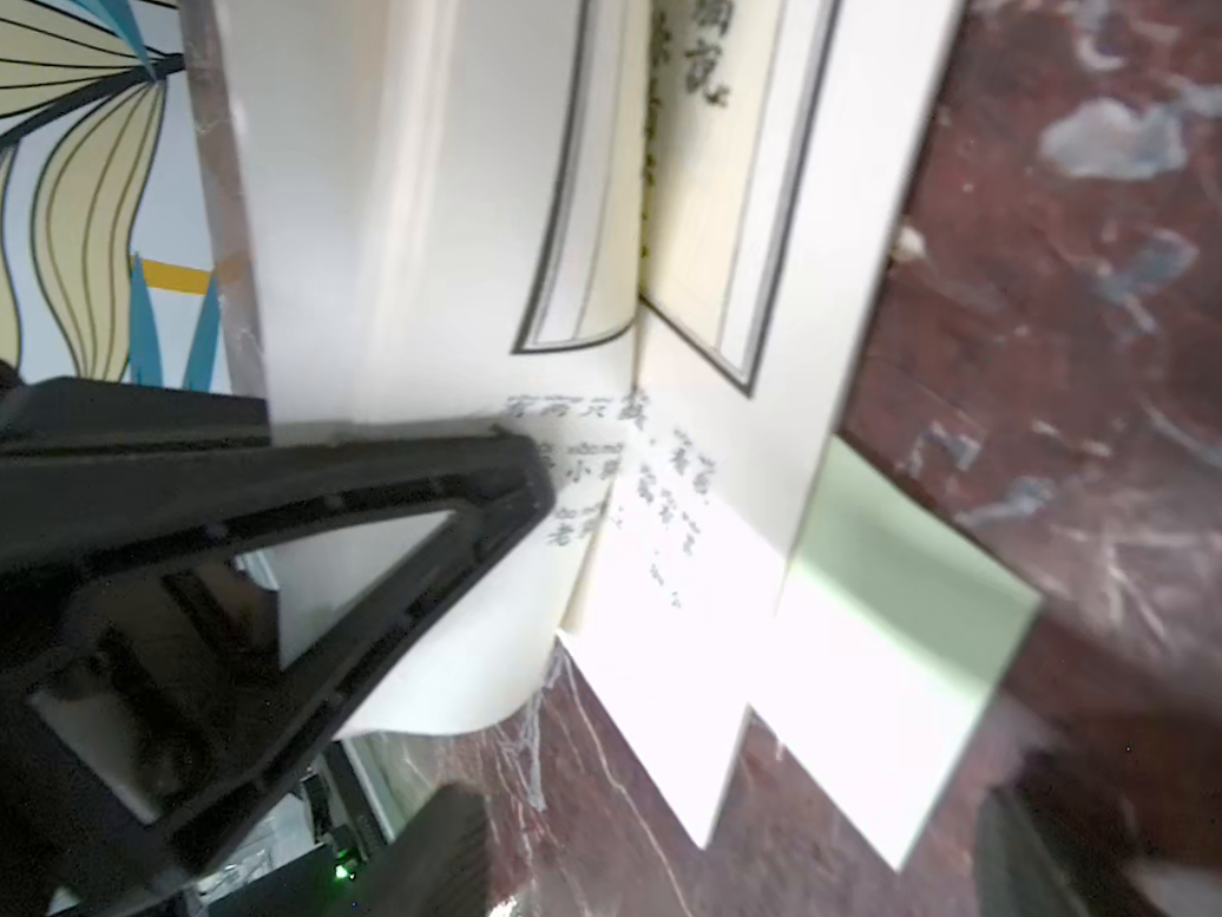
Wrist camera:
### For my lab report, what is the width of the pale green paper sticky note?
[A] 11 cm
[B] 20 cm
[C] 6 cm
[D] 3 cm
D

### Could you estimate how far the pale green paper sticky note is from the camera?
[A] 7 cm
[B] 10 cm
B

